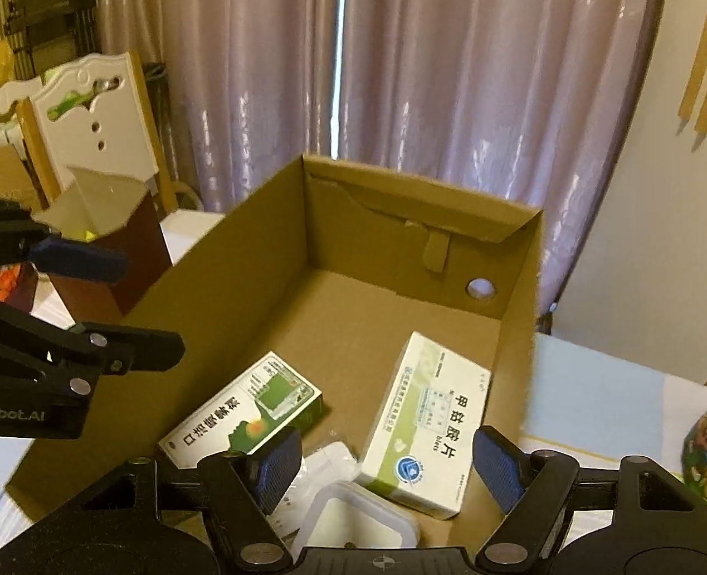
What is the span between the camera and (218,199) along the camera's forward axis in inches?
59.58

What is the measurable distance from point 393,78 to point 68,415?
1183mm

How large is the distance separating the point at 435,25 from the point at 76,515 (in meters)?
1.174

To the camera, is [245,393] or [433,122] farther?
[433,122]

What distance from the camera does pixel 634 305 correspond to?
64.5 centimetres

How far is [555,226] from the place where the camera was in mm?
1123

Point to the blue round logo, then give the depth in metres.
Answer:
(409,470), 0.236 metres

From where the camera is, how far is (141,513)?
6.0 centimetres

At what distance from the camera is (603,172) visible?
947mm

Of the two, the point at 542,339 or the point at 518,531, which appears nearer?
the point at 518,531

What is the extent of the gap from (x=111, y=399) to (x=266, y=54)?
1208 mm

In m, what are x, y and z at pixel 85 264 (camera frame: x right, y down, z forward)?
(-0.124, -0.014, 0.165)

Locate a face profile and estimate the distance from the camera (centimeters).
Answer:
(243, 413), 26.9 centimeters

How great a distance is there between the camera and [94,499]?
6.4 centimetres

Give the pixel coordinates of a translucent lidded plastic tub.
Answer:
[354,522]

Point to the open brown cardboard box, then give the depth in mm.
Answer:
(251,288), 334 mm

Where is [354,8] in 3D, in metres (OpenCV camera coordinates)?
(-0.013, -0.750, 0.936)

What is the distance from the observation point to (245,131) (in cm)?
128.7

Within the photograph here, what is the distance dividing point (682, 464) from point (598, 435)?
0.094m

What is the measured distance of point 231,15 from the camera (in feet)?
3.432

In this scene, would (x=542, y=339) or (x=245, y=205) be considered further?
(x=542, y=339)
